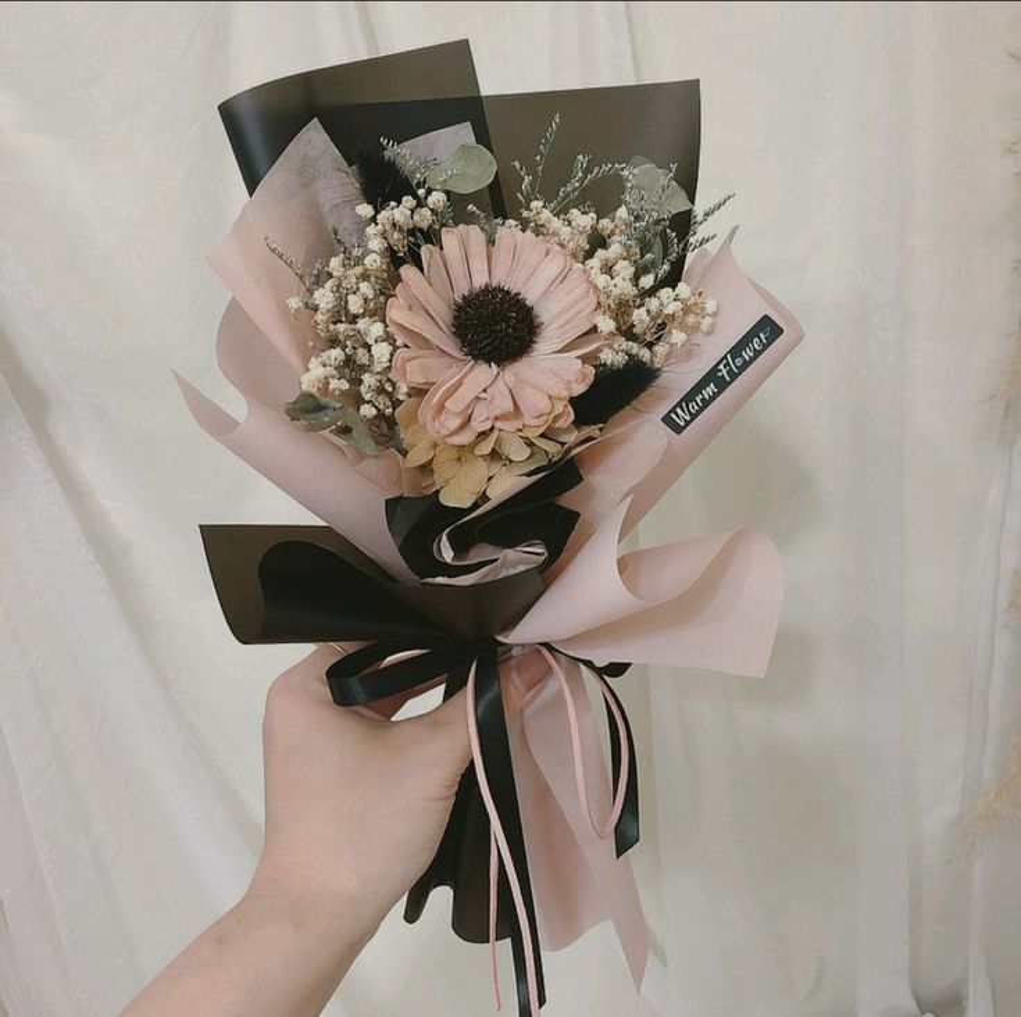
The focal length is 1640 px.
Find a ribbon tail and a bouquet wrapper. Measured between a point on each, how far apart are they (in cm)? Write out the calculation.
Ribbon tail: at (504, 823), depth ≈ 56.7 cm
Bouquet wrapper: at (478, 621), depth ≈ 56.2 cm
Offset in the image plane ≈ 7.1 cm
Depth offset = 56.7 - 56.2 = 0.5 cm
Total distance = √(offset in the image plane² + depth offset²) = √(7.1² + 0.5²) = 7.1 cm
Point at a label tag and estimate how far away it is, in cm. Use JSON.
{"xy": [723, 374], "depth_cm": 56.5}
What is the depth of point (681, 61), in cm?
73.0
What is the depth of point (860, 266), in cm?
74.6
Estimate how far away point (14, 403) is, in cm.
67.2
